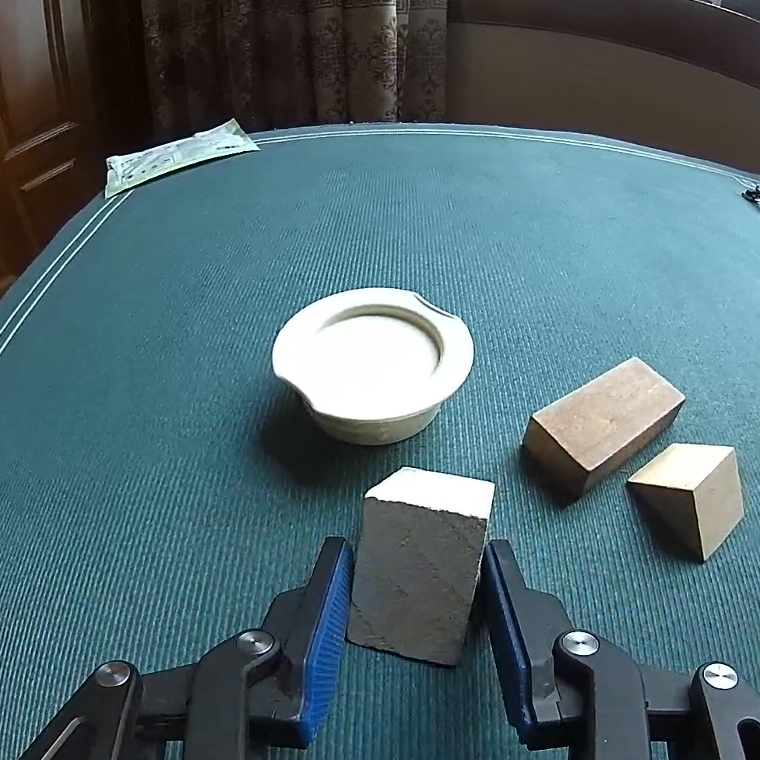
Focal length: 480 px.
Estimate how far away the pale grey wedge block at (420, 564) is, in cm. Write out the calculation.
Physical size ~ 2.9 cm
Endpoints: (356, 553), (479, 576)
Size in the image = sqrt((479 - 356)**2 + (576 - 553)**2) = 125 px
Depth = focal length * physical size / size in the image = 480 * 2.9 / 125 = 11.1 cm
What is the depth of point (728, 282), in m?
0.240
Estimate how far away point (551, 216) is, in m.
0.273
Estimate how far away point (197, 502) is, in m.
0.141
